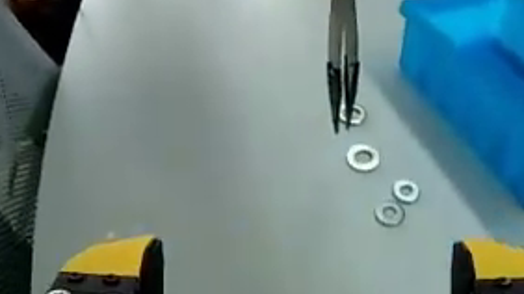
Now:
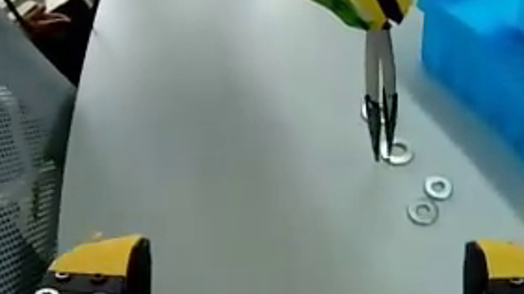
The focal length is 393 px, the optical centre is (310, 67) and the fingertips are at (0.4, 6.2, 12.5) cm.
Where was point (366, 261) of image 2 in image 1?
[332, 258]
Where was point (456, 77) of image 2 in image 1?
[432, 86]
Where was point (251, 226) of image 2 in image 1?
[223, 217]
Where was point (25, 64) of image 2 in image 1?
[10, 40]
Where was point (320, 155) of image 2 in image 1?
[290, 152]
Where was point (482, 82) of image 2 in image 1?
[457, 93]
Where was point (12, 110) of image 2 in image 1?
out of view
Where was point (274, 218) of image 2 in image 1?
[244, 211]
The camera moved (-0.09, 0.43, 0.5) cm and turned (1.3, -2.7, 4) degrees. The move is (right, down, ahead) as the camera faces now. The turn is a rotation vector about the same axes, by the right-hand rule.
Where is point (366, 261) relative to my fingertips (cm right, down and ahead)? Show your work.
Same point in image 1: (332, 258)
Lens distortion: too large to triangulate
Depth by eye ~ 16.4 cm
Right of the camera ~ 2.6 cm
Down from the camera ~ 8.9 cm
From the fingertips = (right, down, depth) - fingertips = (2.6, 8.9, 16.4) - (0.4, 6.2, 12.5) = (2.2, 2.7, 3.9) cm
Would closing now pinch that exact spot? no
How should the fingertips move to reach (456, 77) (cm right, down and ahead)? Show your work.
Same point in image 1: (432, 86)
Lens distortion: small
Corrected for the turn = (432, 86) rotated by (-1.3, 2.7, -4) degrees = (454, 86)
Shift in y = 86 - 77 = 9 px, too small to triangulate
Depth by eye ~ 24.8 cm
Right of the camera ~ 9.6 cm
Down from the camera ~ 0.6 cm
From the fingertips = (right, down, depth) - fingertips = (9.6, 0.6, 24.8) - (0.4, 6.2, 12.5) = (9.2, -5.6, 12.3) cm
Would closing now pinch that exact spot? no
